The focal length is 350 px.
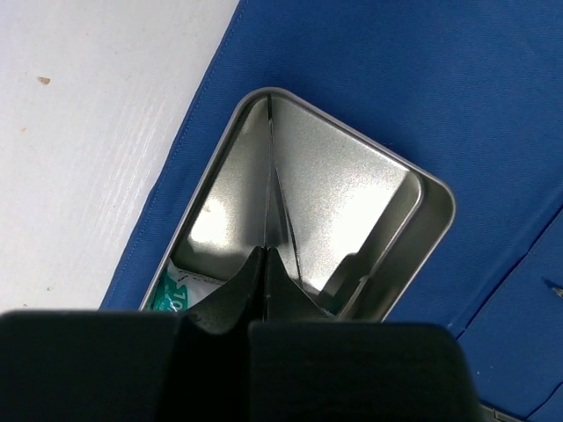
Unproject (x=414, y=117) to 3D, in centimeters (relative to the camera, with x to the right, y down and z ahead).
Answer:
(5.6, -4.0, 14.2)

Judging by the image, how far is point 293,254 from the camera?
0.161 meters

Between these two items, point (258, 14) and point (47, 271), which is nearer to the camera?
point (258, 14)

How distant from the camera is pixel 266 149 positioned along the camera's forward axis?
5.78 inches

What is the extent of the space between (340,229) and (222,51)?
0.297 ft

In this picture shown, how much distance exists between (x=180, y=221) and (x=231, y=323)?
0.254 feet

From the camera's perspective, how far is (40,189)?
0.152 m

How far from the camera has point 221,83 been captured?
0.138m

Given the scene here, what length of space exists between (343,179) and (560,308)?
12.8 cm

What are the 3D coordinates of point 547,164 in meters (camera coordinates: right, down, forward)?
(0.116, -0.021, 0.147)

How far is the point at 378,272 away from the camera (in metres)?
0.162

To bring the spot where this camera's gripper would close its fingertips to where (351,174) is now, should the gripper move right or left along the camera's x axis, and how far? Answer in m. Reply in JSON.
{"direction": "right", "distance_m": 0.037}

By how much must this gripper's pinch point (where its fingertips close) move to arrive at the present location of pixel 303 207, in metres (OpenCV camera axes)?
(0.016, -0.020, 0.005)

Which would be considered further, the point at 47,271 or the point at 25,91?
the point at 47,271

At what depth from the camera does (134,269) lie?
0.162 metres

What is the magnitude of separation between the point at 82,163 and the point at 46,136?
0.018 meters

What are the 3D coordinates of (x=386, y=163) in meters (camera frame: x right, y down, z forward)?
(0.046, -0.022, 0.149)

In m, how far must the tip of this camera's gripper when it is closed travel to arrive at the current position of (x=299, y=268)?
0.022

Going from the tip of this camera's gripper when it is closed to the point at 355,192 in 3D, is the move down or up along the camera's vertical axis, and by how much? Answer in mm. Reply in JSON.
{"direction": "up", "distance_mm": 27}

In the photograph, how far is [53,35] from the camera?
0.134 meters

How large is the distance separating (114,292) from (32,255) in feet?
0.138

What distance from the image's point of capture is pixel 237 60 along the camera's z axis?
0.136m

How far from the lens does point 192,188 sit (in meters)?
0.151

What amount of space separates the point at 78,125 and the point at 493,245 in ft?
0.630
